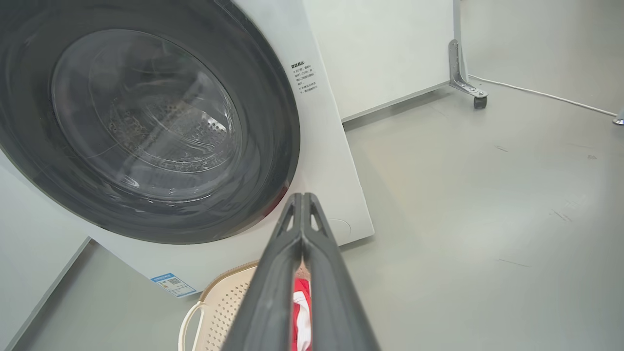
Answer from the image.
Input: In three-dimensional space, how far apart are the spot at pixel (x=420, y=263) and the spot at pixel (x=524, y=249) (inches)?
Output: roughly 9 inches
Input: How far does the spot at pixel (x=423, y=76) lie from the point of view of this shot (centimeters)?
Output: Roughly 104 centimeters from the viewpoint.
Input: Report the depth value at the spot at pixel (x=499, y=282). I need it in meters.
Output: The camera is 0.48 meters from the spot at pixel (x=499, y=282).
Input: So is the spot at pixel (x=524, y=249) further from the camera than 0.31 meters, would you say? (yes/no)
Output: Yes
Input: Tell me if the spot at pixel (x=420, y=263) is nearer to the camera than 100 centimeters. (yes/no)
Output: Yes
